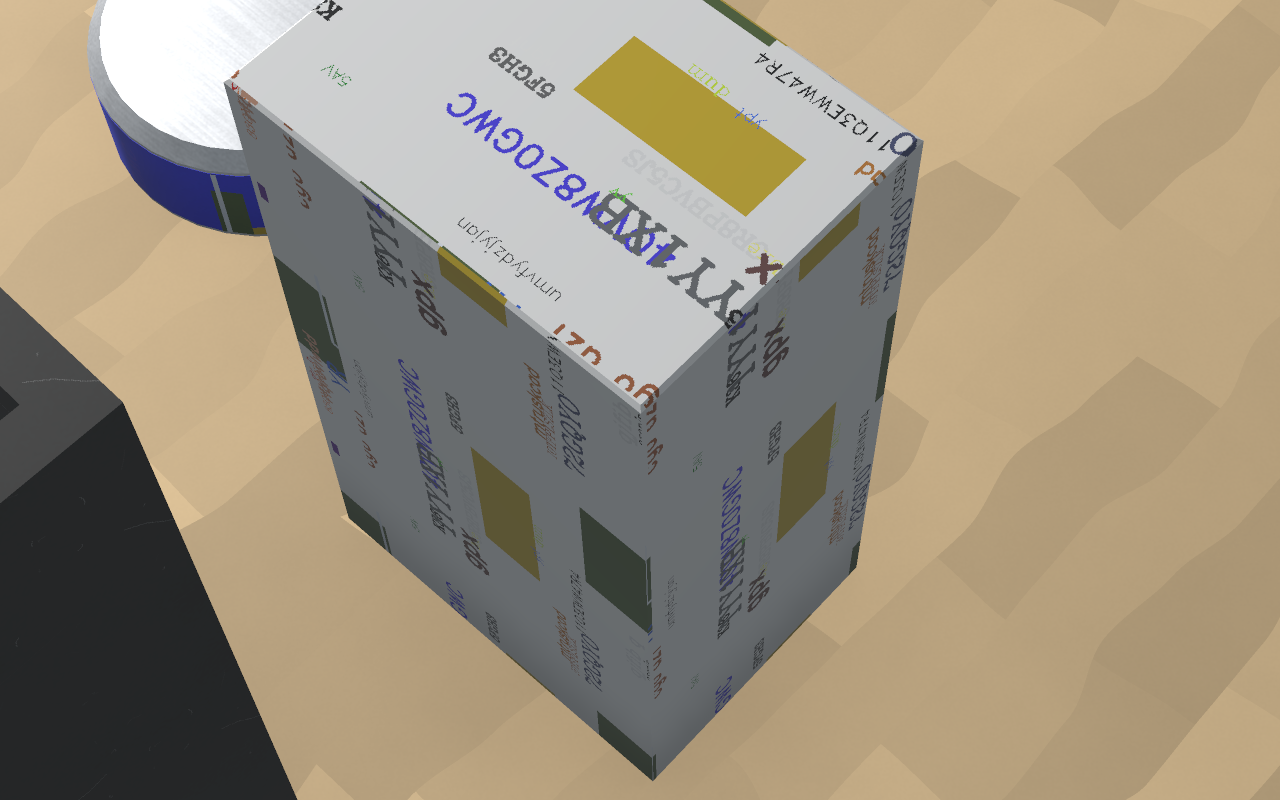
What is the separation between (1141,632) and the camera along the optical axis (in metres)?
0.513

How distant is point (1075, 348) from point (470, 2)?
0.215 m

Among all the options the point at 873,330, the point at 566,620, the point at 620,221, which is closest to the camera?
the point at 620,221

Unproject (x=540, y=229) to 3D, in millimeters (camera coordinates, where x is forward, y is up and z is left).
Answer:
(368, 27, 16)

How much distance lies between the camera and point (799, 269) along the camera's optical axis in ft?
1.206

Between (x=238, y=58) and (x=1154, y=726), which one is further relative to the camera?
(x=238, y=58)

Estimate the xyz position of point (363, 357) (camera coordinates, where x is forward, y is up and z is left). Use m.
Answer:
(0.435, 0.008, 0.053)

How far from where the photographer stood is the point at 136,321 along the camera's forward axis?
0.557 m

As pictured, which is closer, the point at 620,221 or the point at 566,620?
the point at 620,221

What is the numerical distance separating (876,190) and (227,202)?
0.227 metres

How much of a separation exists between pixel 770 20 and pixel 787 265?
0.248 metres

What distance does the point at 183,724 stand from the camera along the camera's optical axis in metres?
0.368

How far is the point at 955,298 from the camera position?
0.557 metres

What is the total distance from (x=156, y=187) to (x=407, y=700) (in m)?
0.146

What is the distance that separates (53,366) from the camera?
29.6cm

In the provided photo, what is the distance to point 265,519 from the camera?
53.0 cm

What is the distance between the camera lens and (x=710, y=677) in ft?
1.578

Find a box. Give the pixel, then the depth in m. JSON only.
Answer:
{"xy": [589, 323], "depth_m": 0.359}
